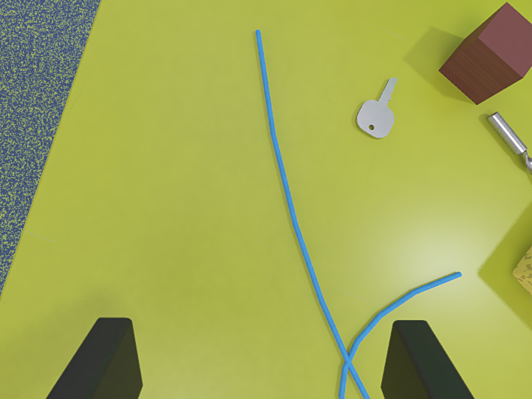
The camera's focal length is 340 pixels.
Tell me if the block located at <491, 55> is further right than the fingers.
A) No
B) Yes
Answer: B) Yes
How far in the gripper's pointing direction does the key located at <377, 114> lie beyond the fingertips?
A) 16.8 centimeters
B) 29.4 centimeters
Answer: A) 16.8 centimeters
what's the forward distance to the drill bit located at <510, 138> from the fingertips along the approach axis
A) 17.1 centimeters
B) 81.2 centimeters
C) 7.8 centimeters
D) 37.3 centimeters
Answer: A) 17.1 centimeters
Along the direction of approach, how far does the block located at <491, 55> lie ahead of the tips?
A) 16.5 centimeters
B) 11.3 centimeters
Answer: A) 16.5 centimeters
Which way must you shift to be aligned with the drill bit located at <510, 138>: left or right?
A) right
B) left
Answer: A) right
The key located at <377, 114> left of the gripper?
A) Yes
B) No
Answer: B) No
